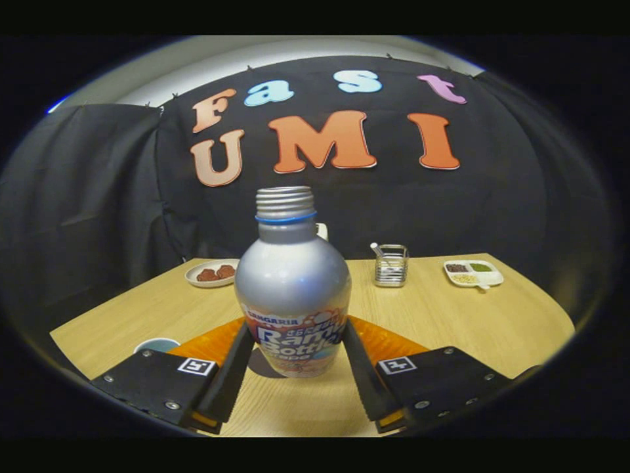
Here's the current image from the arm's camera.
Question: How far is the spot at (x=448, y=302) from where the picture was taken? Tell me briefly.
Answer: The depth of the spot at (x=448, y=302) is 37.2 centimeters.

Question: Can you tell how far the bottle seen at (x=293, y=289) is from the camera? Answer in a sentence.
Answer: The distance between the lens and the bottle seen at (x=293, y=289) is 9.3 centimeters.

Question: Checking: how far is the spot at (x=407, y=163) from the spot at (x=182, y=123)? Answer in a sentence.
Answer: The Euclidean distance from the spot at (x=407, y=163) to the spot at (x=182, y=123) measures 107.2 centimeters.

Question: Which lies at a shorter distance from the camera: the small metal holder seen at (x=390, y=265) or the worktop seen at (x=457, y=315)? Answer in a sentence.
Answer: The nearer to the camera, of the small metal holder seen at (x=390, y=265) and the worktop seen at (x=457, y=315), is the worktop.

